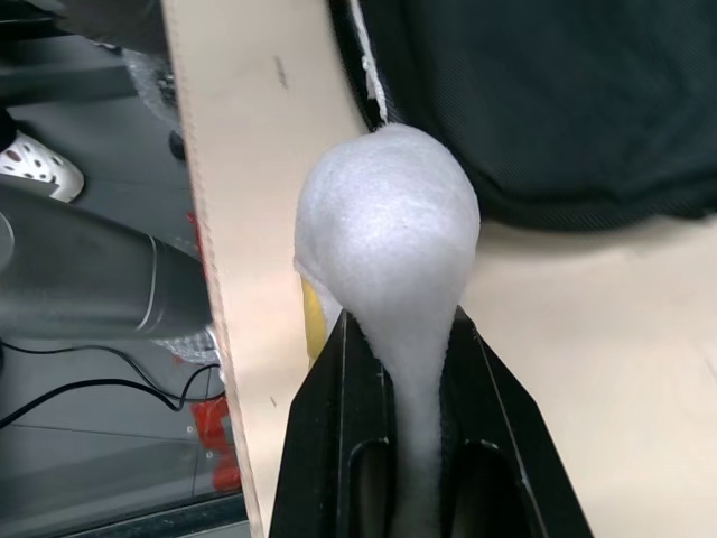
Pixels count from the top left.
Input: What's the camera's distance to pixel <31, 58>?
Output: About 83.6 centimeters.
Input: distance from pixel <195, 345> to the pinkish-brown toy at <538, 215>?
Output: The camera can't see the pinkish-brown toy from here.
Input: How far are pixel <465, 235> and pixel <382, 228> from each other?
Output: roughly 1.4 centimeters
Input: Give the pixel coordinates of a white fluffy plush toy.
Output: <385, 241>
